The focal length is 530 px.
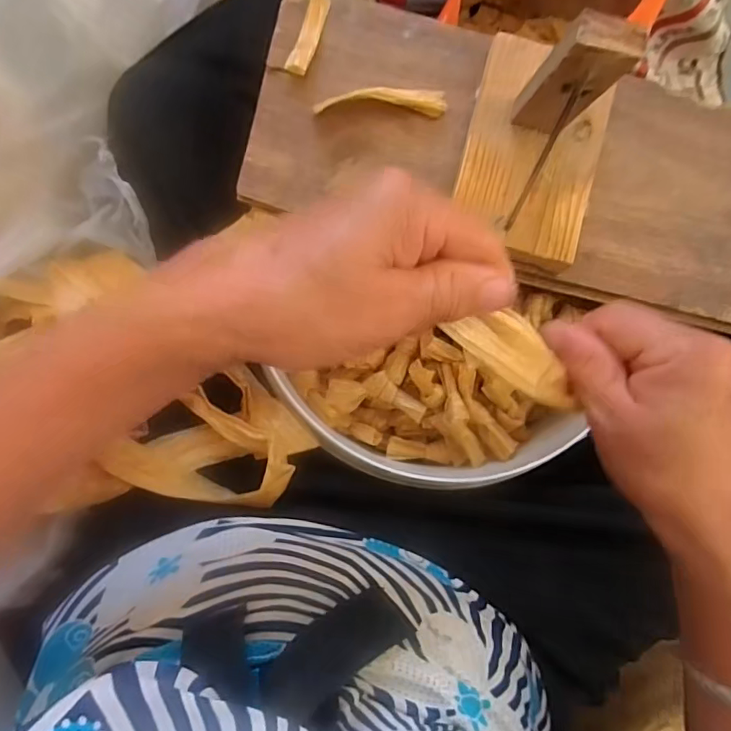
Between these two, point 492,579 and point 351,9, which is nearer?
point 351,9

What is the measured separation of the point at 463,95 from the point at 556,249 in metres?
0.128

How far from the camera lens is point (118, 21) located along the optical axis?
41.0 centimetres

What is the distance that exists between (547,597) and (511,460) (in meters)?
0.136

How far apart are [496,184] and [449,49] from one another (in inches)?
4.33

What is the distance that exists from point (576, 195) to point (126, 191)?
303 mm

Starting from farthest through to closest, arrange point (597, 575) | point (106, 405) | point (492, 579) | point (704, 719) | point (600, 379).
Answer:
point (492, 579) > point (597, 575) > point (704, 719) > point (600, 379) > point (106, 405)

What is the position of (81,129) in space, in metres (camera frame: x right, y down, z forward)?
(-0.209, -0.173, 0.392)

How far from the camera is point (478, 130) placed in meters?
0.354

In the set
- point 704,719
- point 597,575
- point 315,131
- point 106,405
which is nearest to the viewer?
point 106,405

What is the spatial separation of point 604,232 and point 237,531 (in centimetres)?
32.2

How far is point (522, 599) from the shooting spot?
45.2cm

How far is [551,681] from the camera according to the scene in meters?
0.428

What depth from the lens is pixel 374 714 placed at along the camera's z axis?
241 mm

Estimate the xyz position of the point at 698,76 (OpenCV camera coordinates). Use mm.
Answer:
(446, -385, 711)

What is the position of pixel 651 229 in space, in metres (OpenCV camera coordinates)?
(0.203, -0.096, 0.375)

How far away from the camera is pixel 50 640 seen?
0.326 m

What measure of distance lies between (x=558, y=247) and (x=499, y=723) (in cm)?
28.2

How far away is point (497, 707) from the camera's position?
0.274m

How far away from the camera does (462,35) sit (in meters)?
0.379

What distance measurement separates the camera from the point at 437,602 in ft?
0.973

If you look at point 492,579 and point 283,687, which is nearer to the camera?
point 283,687
